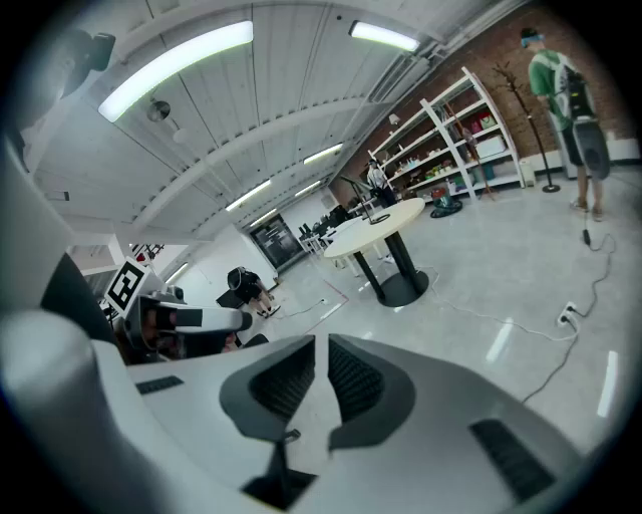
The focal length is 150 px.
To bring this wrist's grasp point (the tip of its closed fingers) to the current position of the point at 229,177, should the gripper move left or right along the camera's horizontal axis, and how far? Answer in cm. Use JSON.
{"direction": "left", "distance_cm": 190.9}

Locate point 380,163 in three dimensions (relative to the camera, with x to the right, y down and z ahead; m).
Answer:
(1.626, -2.810, 3.692)

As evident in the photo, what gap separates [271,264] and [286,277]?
80.0 cm

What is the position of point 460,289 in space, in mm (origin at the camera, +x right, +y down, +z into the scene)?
(1073, 219, 924)

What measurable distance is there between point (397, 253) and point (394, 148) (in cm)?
360.0

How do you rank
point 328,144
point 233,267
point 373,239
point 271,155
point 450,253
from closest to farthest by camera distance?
point 373,239 < point 450,253 < point 271,155 < point 328,144 < point 233,267

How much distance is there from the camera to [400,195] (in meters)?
3.578

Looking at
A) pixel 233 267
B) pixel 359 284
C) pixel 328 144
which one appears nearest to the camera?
pixel 359 284

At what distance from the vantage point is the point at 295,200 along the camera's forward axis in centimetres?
554.9

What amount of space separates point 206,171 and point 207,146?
367mm

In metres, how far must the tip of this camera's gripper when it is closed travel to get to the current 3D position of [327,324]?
1.673

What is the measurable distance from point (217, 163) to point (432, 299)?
10.283ft

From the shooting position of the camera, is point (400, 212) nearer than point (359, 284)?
Yes

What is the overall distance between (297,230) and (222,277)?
3244mm

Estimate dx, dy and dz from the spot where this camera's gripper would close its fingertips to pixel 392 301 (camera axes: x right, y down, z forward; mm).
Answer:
(662, 328, 1223)

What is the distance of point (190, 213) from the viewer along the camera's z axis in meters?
2.564

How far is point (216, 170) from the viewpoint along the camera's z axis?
2.070m

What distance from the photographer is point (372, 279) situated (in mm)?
1406

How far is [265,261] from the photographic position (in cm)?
524.4

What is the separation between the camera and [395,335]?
100.3cm

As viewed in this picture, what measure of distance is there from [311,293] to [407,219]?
2.230 m

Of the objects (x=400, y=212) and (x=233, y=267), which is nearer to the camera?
(x=400, y=212)

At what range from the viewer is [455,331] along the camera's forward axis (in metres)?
0.709

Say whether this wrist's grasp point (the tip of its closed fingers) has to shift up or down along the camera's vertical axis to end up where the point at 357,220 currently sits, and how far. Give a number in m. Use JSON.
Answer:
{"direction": "up", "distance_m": 0.663}

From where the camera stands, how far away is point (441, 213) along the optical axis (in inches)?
85.39

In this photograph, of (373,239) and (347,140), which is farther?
(347,140)

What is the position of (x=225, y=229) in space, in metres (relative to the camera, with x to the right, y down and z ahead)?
(-3.365, -1.100, 4.548)
